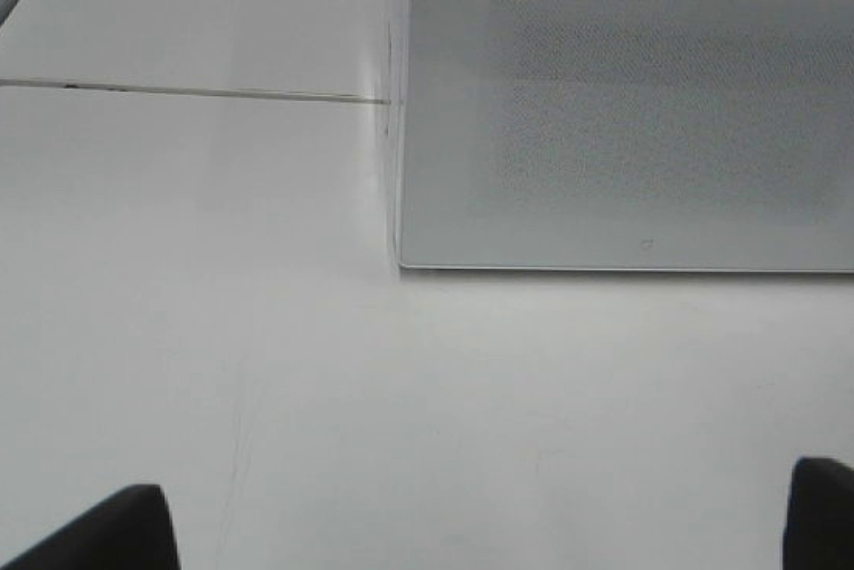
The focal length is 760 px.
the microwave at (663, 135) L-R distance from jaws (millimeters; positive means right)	+115
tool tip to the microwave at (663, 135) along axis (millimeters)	383
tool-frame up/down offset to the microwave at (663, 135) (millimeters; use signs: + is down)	-21
